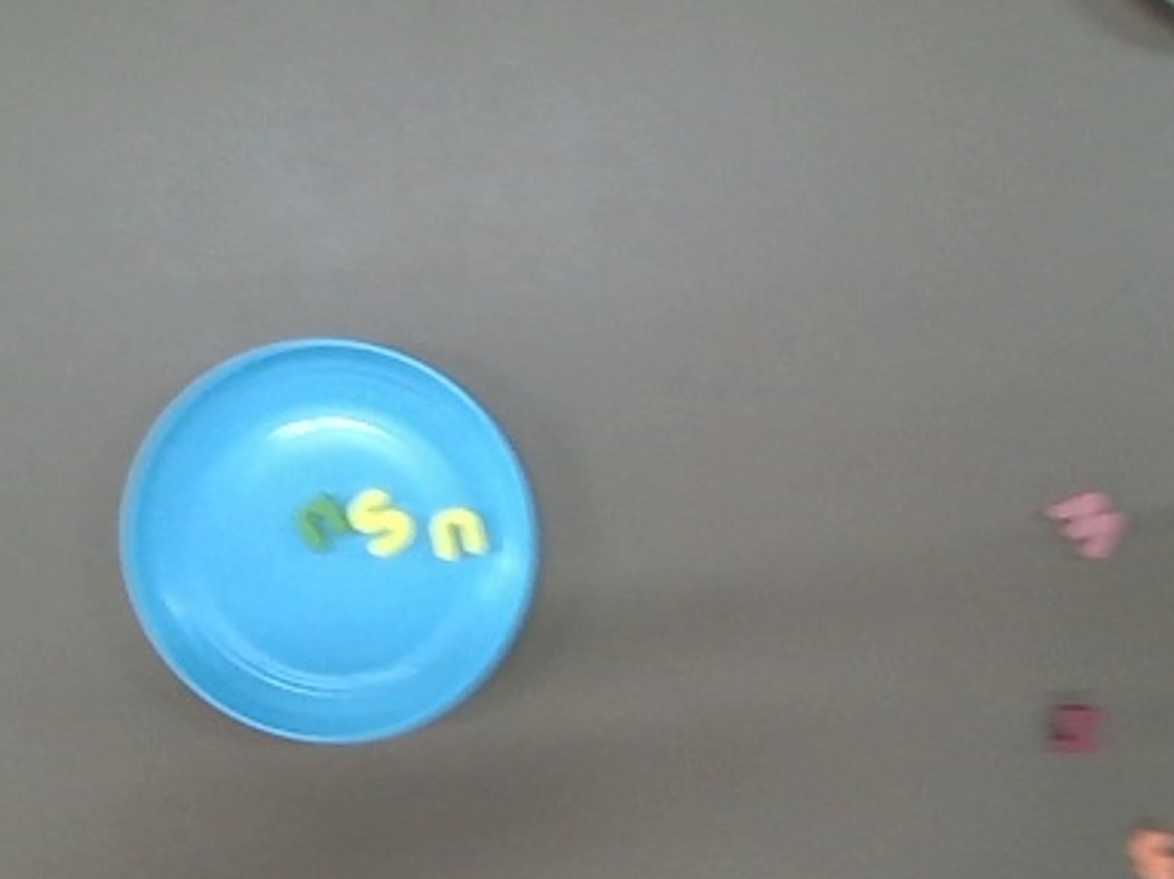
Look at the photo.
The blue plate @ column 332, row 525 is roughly 200 millimetres across.
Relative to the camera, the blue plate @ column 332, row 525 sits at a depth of 589 millimetres.
